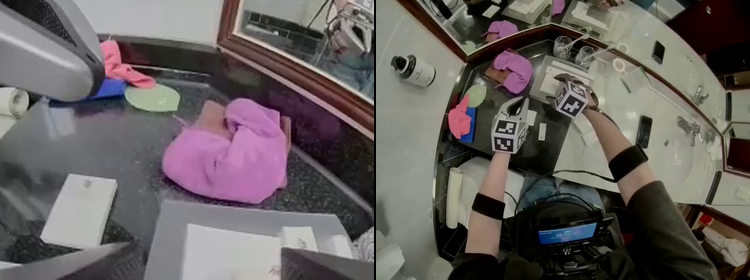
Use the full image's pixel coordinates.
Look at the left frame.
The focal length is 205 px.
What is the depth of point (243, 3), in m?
0.318
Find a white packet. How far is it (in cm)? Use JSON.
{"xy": [231, 268], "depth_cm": 13.6}
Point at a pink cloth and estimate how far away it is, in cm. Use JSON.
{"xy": [231, 153], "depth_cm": 24.5}
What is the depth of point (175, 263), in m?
0.147
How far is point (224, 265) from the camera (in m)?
0.137
